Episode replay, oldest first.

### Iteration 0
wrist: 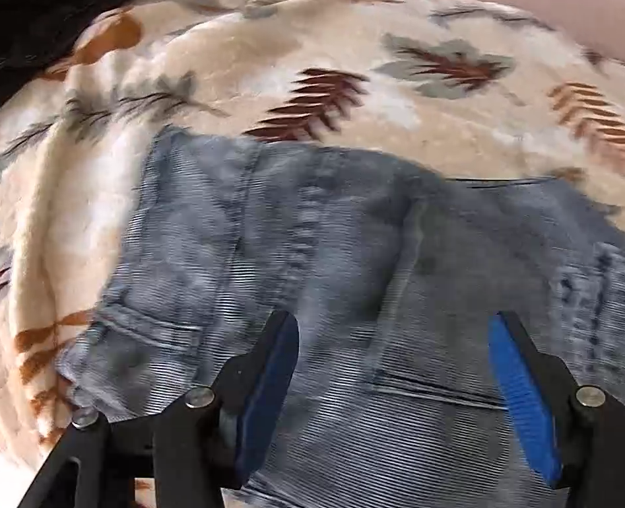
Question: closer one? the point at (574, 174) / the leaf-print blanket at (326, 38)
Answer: the point at (574, 174)

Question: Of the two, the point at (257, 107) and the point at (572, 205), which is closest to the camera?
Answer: the point at (572, 205)

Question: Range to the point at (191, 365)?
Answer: ~16.4 cm


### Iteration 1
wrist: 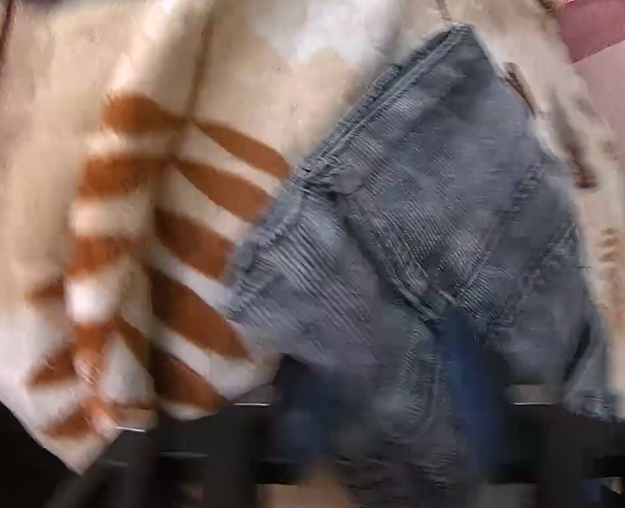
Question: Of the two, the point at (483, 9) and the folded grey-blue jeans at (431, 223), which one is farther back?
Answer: the point at (483, 9)

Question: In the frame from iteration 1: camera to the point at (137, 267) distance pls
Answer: ~9.5 cm

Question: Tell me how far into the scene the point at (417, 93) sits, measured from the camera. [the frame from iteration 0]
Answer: ~32.3 cm

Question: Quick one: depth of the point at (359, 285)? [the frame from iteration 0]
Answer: ~17.2 cm

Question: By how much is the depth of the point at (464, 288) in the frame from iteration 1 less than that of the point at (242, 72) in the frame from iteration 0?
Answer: 17.5 cm

